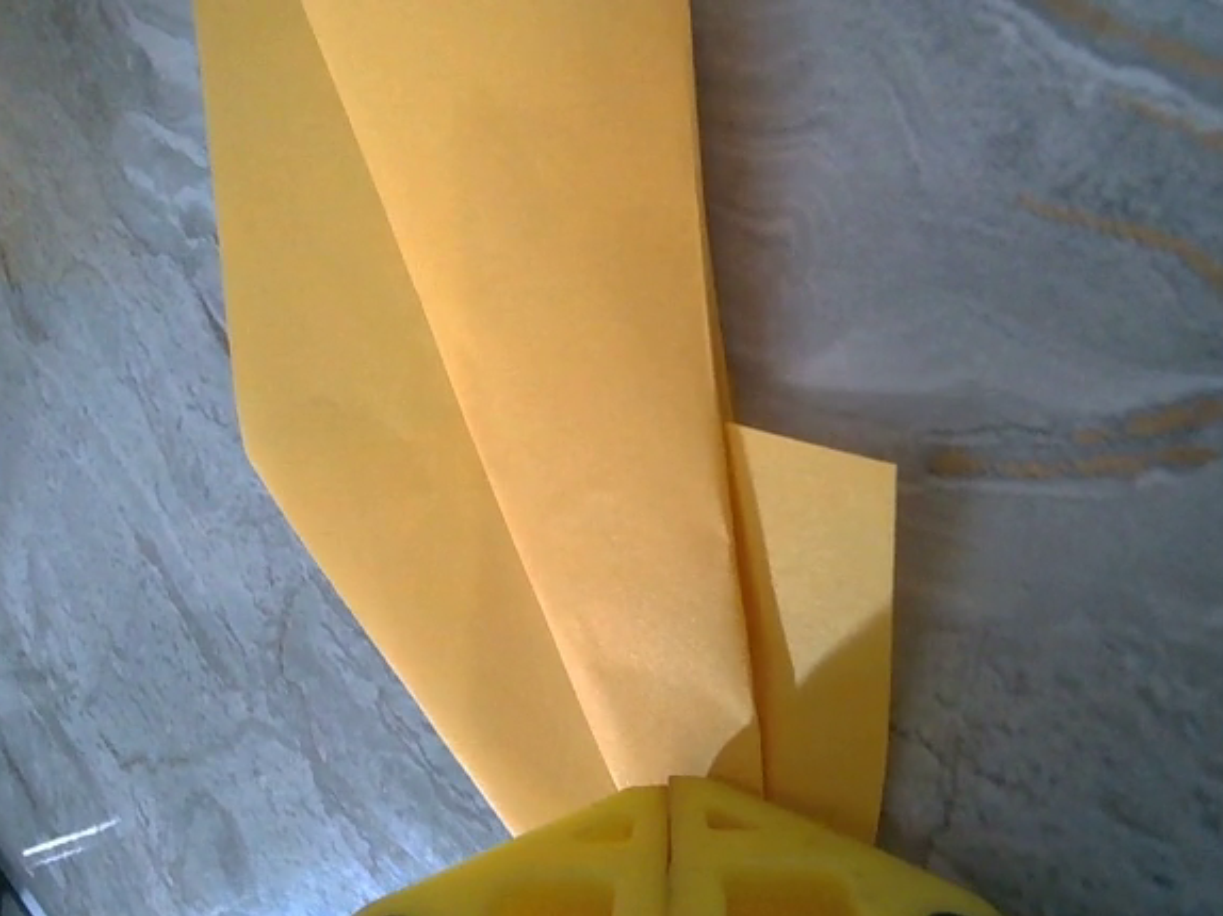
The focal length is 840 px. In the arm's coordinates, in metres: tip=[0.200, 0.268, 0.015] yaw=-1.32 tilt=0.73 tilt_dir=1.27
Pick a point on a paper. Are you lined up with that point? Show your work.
Paper: at (467, 271)
Spot straight below the gripper: (687, 817)
Error right in the image ≈ -0.025 m
Error up in the image ≈ 0.064 m
Image right, in the arm's axes = (cos(yaw), sin(yaw)) = (cos(-1.32), sin(-1.32)) = (0.248, -0.969)
Image up, in the arm's axes = (-sin(yaw), cos(yaw)) = (0.969, 0.248)
Move = error right × image right + error up × image up = -0.025 × (0.248, -0.969) + 0.064 × (0.969, 0.248) = (0.056, 0.040) m
New position = tip + move = (0.200, 0.268) + (0.056, 0.040) = (0.256, 0.308) m
Length of the move = √(0.056² + 0.040²) = 0.069 m
Lined up (within 0.02 m)? 0.069 ≥ 0.02, so no
